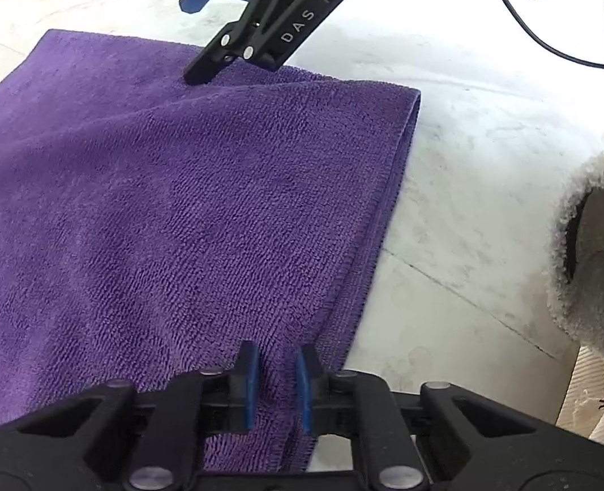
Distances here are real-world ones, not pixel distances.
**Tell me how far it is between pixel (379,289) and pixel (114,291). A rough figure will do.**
Estimated: 116 millimetres.

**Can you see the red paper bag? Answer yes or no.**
no

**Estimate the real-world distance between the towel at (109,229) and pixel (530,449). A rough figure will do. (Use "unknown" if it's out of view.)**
That's roughly 188 millimetres.

